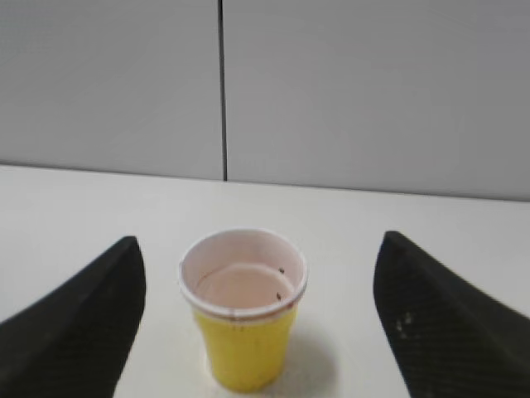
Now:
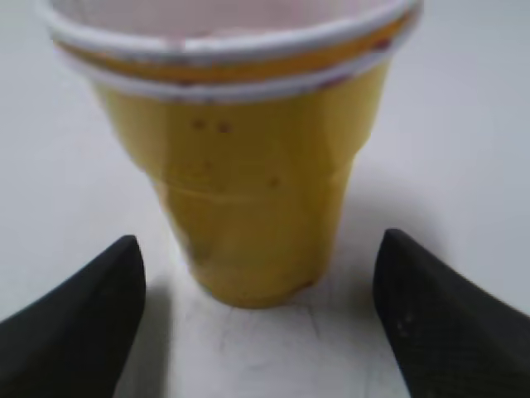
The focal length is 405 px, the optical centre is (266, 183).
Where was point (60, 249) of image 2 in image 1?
[143, 360]
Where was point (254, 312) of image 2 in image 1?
[244, 395]
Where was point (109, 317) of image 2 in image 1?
on the gripper
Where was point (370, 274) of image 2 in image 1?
[300, 376]
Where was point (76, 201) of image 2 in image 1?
[148, 331]
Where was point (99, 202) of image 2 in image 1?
[160, 333]
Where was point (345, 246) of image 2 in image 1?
[289, 361]
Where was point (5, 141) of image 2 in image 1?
hidden
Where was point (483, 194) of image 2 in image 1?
[360, 332]
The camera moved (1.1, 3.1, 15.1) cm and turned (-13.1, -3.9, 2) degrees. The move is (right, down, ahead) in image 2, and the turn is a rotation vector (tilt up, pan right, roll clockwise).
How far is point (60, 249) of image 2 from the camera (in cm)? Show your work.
Same point in image 1: (143, 360)
Lens distortion: small
Corrected for the turn = (143, 360) rotated by (13.1, 3.9, -2) degrees = (184, 259)
Parallax in x = 184 - 60 = 124 px
Pixels from centre = 184 - 266 = -82 px
Depth = (focal length × move right - pixels from centre × move ahead) / parallax = (405 × 1.1 - (-82) × 15.1) / 124 = (445.5 - (-1238.2)) / 124 = 1683.7 / 124 = 13.6 cm
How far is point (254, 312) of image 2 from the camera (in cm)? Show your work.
Same point in image 1: (244, 395)
Lens distortion: small
Corrected for the turn = (244, 395) rotated by (13.1, 3.9, -2) degrees = (278, 288)
Parallax in x = 278 - 254 = 24 px
Pixels from centre = 278 - 266 = 12 px
Depth = (focal length × move right - pixels from centre × move ahead) / parallax = (405 × 1.1 - 12 × 15.1) / 24 = (445.5 - 181.2) / 24 = 264.3 / 24 = 11.0 cm
